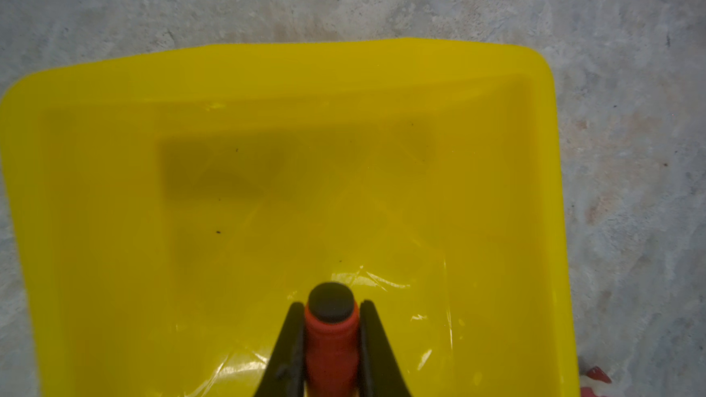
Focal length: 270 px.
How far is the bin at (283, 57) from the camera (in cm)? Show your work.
Physical size ≈ 17.9 cm
Opposite edges: (15, 234), (563, 215)
Size in pixels = √((563 - 15)² + (234 - 215)²) = 548 px
Depth = focal length · physical size / size in pixels = 270 · 17.9 / 548 = 8.8 cm
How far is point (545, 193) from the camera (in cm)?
10.4
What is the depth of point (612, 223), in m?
0.20
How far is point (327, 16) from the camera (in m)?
0.17
